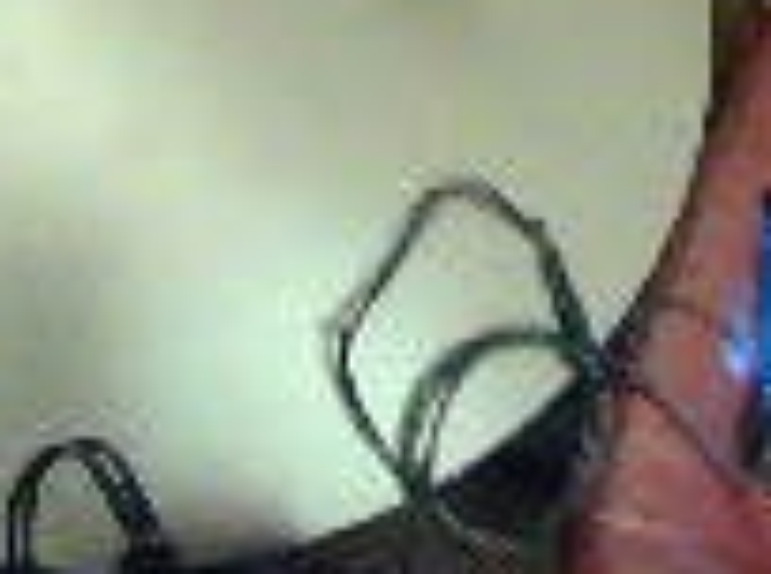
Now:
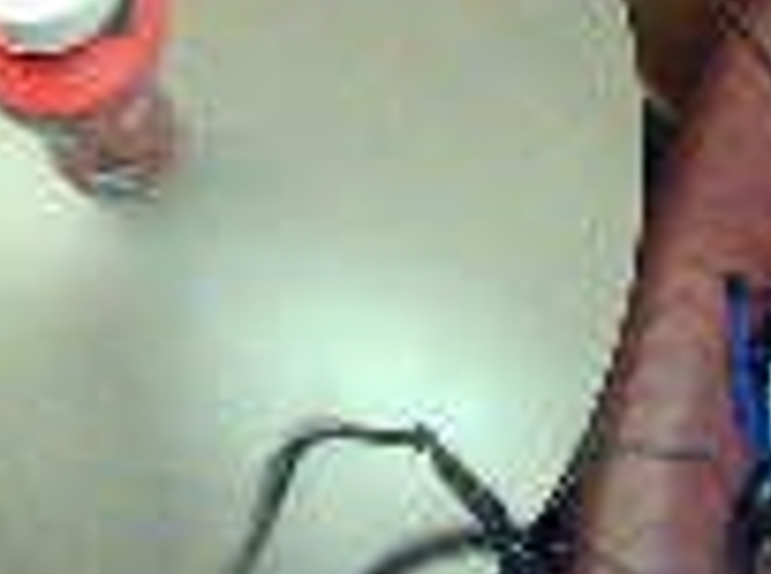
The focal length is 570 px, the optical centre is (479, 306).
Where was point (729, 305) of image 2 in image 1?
[763, 216]
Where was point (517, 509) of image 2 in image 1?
[596, 326]
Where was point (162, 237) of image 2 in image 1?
out of view
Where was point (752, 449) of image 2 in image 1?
[765, 349]
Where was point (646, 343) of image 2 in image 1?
[696, 230]
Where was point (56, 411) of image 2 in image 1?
[241, 94]
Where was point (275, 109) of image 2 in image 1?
out of view
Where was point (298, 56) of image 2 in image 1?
out of view
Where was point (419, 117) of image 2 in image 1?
out of view
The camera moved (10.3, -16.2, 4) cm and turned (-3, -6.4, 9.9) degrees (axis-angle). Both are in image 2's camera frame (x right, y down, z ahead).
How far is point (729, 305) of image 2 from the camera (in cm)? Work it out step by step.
Same point in image 1: (763, 216)
Lens distortion: too large to triangulate
Estimated depth ≈ 42.7 cm
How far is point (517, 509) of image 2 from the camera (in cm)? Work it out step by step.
Same point in image 1: (596, 326)
Lens distortion: too large to triangulate
Estimated depth ≈ 36.8 cm
